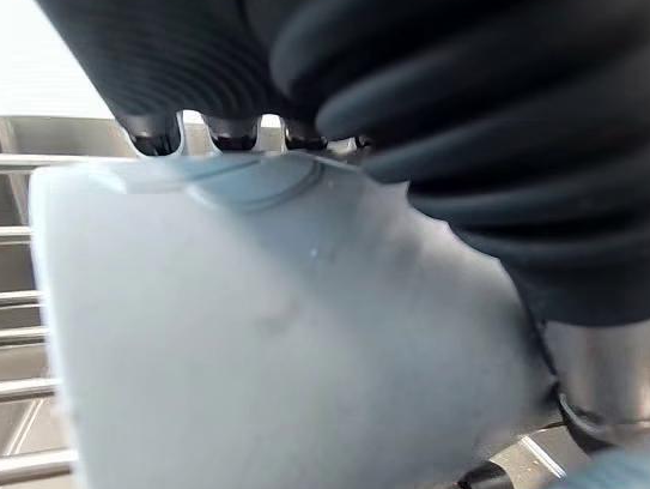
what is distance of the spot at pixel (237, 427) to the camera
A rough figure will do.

Roughly 6 centimetres.

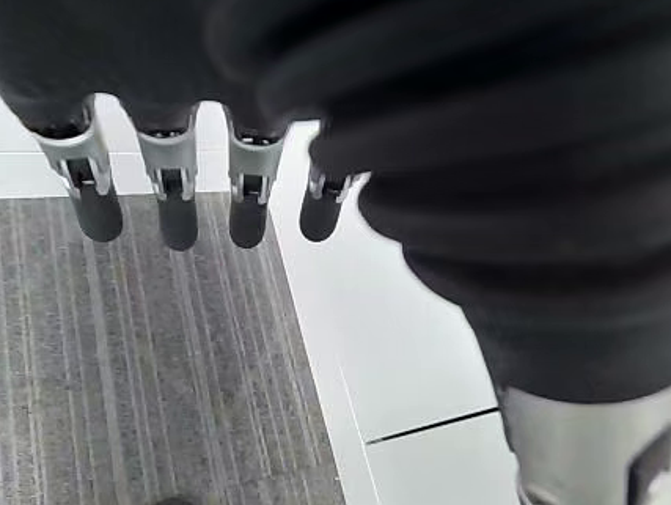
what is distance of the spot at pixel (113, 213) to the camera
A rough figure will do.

Roughly 15 centimetres.

